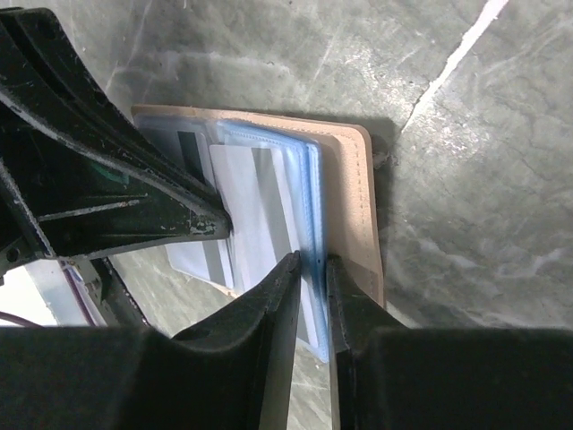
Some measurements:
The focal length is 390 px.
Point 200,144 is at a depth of 7.2 inches.
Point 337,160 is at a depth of 5.1 inches.
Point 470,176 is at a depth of 4.1 inches.
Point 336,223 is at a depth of 5.5 inches.
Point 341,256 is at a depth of 5.6 inches.
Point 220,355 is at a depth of 1.8 inches.
